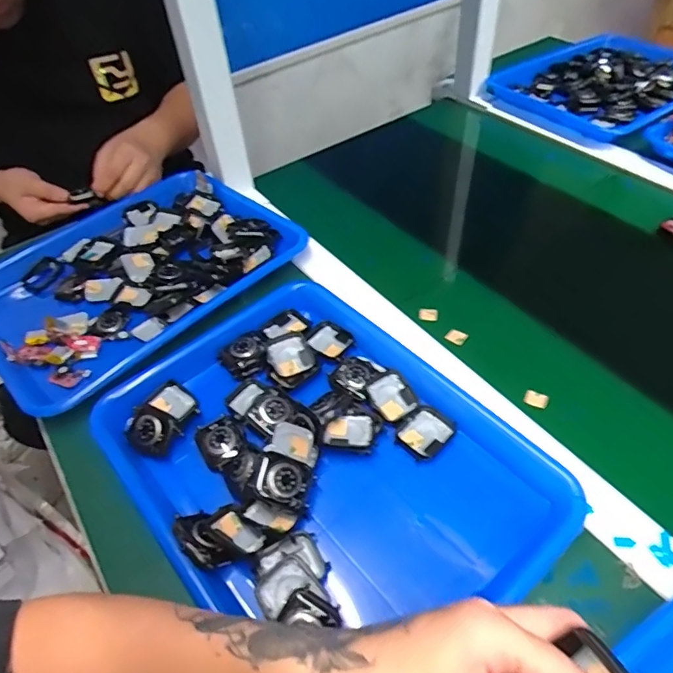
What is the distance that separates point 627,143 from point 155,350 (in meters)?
0.657

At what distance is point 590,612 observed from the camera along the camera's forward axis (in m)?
0.333

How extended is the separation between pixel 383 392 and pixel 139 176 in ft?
1.845

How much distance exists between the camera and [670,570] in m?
0.342

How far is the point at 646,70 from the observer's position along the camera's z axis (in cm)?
78.9

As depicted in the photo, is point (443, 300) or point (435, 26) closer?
point (443, 300)

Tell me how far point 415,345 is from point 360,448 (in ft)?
0.642

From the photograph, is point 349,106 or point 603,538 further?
point 349,106

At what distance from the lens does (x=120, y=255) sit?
564mm

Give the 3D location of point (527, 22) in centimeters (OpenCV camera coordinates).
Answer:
(55.8, -91.8, 149.1)

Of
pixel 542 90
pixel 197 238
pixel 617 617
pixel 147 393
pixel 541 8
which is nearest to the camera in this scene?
pixel 617 617

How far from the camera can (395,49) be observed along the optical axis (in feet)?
4.481

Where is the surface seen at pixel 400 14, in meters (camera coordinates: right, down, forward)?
(0.163, -0.814, 1.285)

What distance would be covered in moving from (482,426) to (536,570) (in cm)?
11.4

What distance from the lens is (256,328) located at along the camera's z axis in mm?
499

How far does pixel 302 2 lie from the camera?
3.406 feet

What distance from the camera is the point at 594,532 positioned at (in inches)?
14.19

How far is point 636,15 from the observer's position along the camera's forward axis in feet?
5.906

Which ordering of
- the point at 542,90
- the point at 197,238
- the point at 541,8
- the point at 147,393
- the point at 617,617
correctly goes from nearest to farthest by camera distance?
the point at 617,617 < the point at 147,393 < the point at 197,238 < the point at 542,90 < the point at 541,8

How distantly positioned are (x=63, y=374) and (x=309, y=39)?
0.996 meters

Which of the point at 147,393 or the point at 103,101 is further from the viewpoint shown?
the point at 103,101

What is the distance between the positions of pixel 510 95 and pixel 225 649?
0.827 metres

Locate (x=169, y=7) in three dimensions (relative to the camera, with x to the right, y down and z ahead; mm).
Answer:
(-176, -345, 530)
